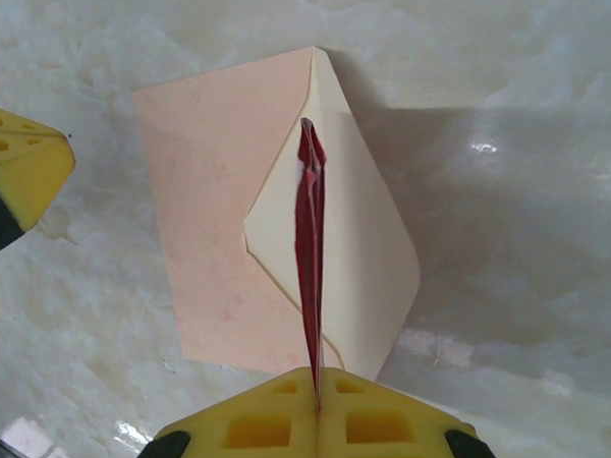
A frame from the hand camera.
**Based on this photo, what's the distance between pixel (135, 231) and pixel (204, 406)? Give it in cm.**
12.2 centimeters.

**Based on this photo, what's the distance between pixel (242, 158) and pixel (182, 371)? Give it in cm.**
15.2 centimeters.

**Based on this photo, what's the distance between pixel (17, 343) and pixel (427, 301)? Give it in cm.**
36.8 centimeters.

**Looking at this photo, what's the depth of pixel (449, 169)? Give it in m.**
0.155 meters.

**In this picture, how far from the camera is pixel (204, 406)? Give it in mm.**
260 millimeters.

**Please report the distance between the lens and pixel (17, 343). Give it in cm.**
35.7 centimeters.

